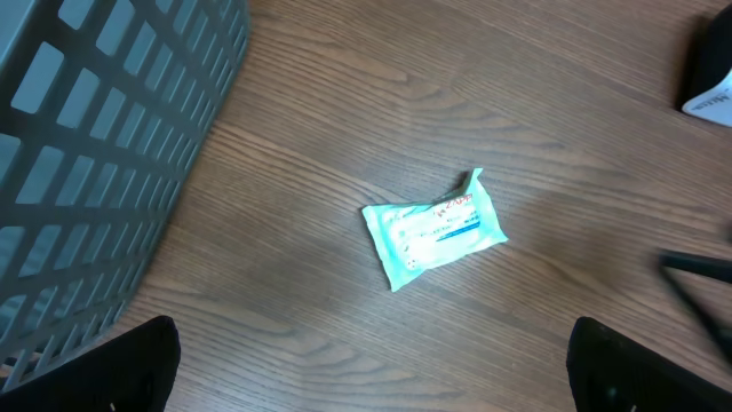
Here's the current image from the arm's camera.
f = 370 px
lateral delta fingertips to the teal packet @ (426,234)
I need it in inches. 2.2 inches right
Determine the axial distance between the fingertips and the teal packet @ (426,234). I need it in inches. Approximately 9.1 inches
